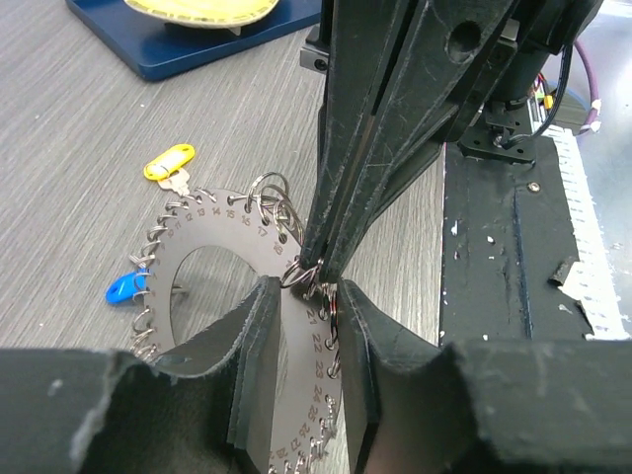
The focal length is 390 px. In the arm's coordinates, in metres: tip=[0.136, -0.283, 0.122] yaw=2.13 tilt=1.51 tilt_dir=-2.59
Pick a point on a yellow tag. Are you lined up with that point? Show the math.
Yellow tag: pixel (179, 155)
Spot straight below the gripper: (308, 286)
Error right in the image ≈ -0.107 m
Error up in the image ≈ 0.178 m
Image right, in the arm's axes = (cos(yaw), sin(yaw)) = (cos(2.13), sin(2.13)) = (-0.531, 0.848)
Image up, in the arm's axes = (-sin(yaw), cos(yaw)) = (-0.848, -0.531)
Move = error right × image right + error up × image up = -0.107 × (-0.531, 0.848) + 0.178 × (-0.848, -0.531) = (-0.094, -0.185) m
Target = tip + move = (0.136, -0.283) + (-0.094, -0.185) = (0.042, -0.468) m
Distance to move = √((-0.094)² + (-0.185)²) = 0.208 m
Lined up (within 0.02 m)? 0.208 ≥ 0.02, so no
